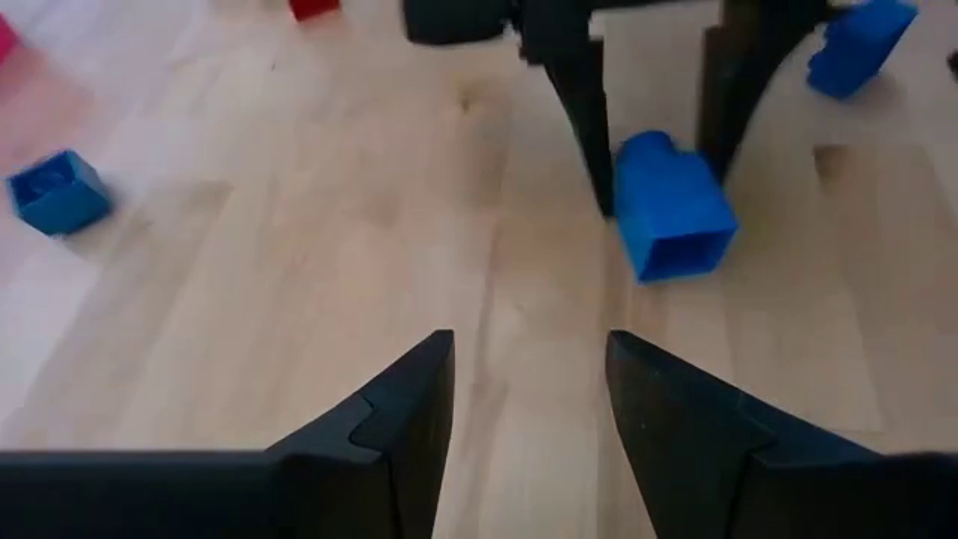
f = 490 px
If this photo were rotated 90 degrees counterclockwise, would the blue brick at pixel (862, 36) end up below or above the small blue block at pixel (674, 210)?
above
If the blue brick at pixel (862, 36) and the small blue block at pixel (674, 210) traded places, would the blue brick at pixel (862, 36) then be on the left or right of the small blue block at pixel (674, 210) in the photo?
left
For a loop over y counting up from 0 in top-left-origin pixel coordinates, which is reached first, the small blue block at pixel (674, 210) or the blue brick at pixel (862, 36)?
the blue brick
Reading the picture as a north-up map, is the blue brick at pixel (862, 36) further north than the small blue block at pixel (674, 210)?
yes
